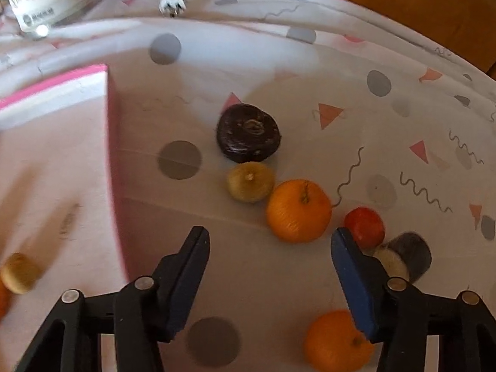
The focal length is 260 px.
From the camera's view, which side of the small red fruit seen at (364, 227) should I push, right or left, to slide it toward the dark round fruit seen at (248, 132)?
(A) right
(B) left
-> (A) right
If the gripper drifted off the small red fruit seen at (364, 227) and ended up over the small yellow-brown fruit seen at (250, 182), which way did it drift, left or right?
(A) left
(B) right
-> (A) left
